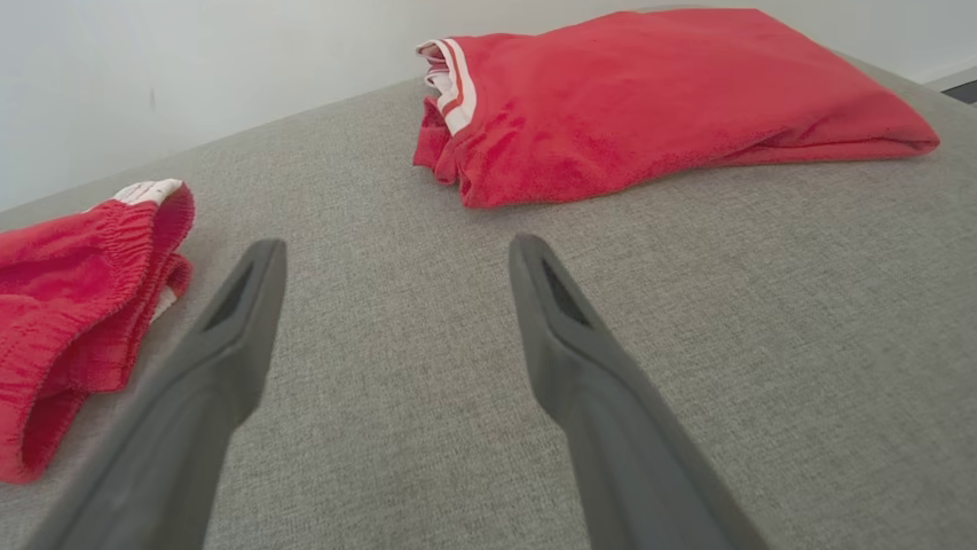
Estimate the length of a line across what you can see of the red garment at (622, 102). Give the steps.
True size ≈ 20.7 cm
Edge pixels: (421, 129), (860, 72)
Size in the image = √((860 - 421)² + (129 - 72)²) = 443 px
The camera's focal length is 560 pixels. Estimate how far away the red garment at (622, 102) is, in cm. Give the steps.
Depth = focal length × true size / size in the image = 560 × 20.7 / 443 = 26.2 cm
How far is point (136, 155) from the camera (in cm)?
57.0
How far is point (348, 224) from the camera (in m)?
0.269
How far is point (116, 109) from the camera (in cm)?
54.2
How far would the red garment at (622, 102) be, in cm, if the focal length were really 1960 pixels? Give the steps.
Depth = focal length × true size / size in the image = 1960 × 20.7 / 443 = 91.6 cm
